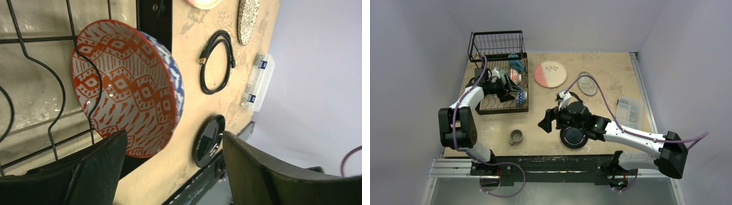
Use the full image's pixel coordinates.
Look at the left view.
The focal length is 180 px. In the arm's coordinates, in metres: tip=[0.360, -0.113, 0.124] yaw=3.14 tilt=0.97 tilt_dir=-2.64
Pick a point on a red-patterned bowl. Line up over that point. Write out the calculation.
Red-patterned bowl: pixel (128, 85)
Spot straight below the gripper: (98, 98)
Error right in the image ≈ 0.000 m
Error up in the image ≈ 0.028 m
Image right, in the arm's axes = (cos(yaw), sin(yaw)) = (cos(3.14), sin(3.14)) = (-1.000, 0.002)
Image up, in the arm's axes = (-sin(yaw), cos(yaw)) = (-0.002, -1.000)
Move = error right * image right + error up * image up = 0.000 * (-1.000, 0.002) + 0.028 * (-0.002, -1.000) = (0.000, -0.028) m
Goal = tip + move = (0.360, -0.113) + (0.000, -0.028) = (0.360, -0.141) m
Distance to move = sqrt(0.000^2 + (-0.028)^2) = 0.028 m
Already lined up (within 0.02 m)? 0.028 >= 0.02, so no
